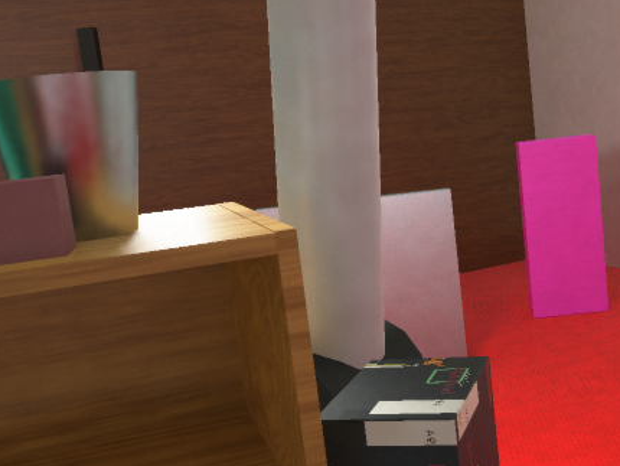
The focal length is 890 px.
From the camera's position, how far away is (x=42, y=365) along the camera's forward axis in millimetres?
534

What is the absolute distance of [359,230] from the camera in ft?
1.97

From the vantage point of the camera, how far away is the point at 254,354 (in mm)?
494

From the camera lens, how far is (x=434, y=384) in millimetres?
444

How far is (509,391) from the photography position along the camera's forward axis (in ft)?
9.06

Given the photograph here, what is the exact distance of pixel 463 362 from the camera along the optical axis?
47.4 cm

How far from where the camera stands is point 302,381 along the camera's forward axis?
1.258 ft

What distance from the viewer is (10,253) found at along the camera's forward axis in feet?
1.24
